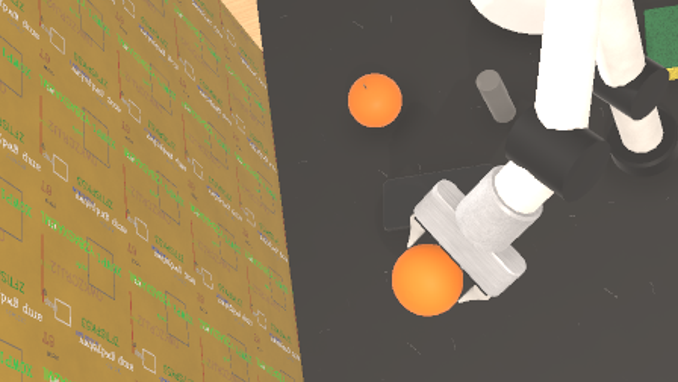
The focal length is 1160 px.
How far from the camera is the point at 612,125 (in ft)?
4.78

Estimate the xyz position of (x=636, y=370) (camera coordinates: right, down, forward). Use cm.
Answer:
(35.2, 21.3, 134.8)

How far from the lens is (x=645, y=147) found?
1.41 m

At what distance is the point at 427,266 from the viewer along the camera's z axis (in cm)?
123.3

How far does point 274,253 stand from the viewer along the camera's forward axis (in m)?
1.86

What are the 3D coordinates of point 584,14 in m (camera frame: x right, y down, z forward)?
(0.228, -0.164, 1.060)

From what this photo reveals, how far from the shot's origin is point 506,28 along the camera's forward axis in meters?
1.59

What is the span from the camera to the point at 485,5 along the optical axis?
1627 mm

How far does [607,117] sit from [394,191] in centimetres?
30.2

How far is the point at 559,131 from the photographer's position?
107.4 cm

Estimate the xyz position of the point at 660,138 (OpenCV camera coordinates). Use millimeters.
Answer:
(401, -65, 1416)

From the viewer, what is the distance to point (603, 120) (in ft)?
4.93

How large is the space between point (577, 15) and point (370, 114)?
1.808ft

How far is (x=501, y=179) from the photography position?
1134 mm
